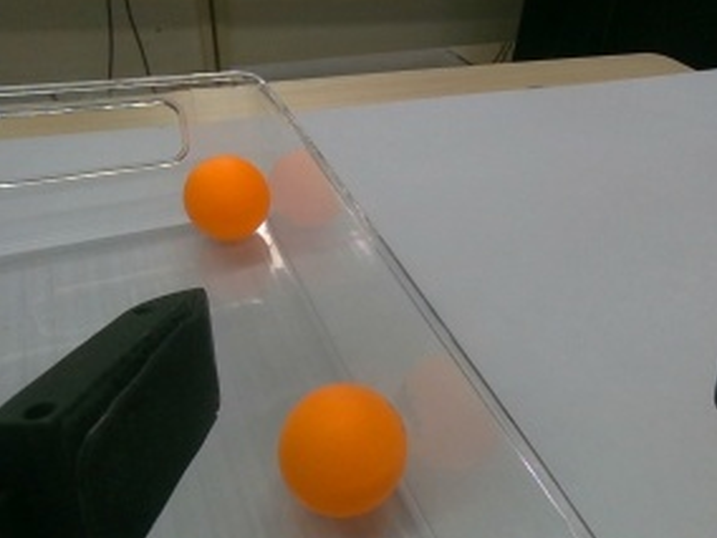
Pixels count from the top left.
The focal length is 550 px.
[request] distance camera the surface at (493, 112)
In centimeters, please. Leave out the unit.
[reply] 43.1
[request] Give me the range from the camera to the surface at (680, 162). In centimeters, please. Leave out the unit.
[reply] 39.4
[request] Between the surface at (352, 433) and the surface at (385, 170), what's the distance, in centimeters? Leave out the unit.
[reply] 22.2
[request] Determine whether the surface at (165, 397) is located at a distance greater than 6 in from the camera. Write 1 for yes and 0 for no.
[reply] 0
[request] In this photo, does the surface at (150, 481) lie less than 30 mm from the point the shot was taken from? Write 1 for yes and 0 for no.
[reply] 0
